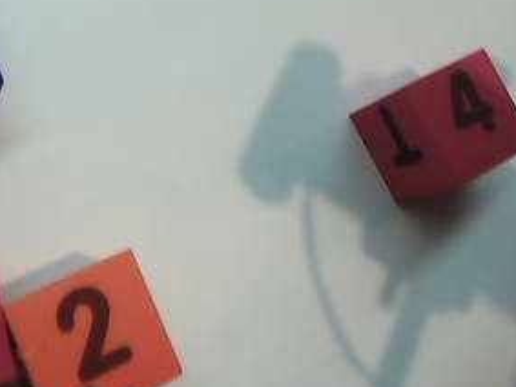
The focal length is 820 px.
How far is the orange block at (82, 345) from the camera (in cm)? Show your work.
Physical size ≈ 5.0 cm
Edge pixels: (26, 370), (157, 314)
Size in pixels = sqrt((157 - 26)^2 + (370 - 314)^2) = 142 px
Depth = focal length * physical size / size in pixels = 820 * 5.0 / 142 = 28.9 cm
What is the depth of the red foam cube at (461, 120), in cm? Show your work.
Physical size ≈ 6.9 cm
Edge pixels: (376, 165), (509, 95)
Size in pixels = sqrt((509 - 376)^2 + (165 - 95)^2) = 150 px
Depth = focal length * physical size / size in pixels = 820 * 6.9 / 150 = 37.7 cm
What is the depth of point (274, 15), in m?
0.416
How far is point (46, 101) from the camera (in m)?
0.366
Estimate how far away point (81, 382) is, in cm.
29.0
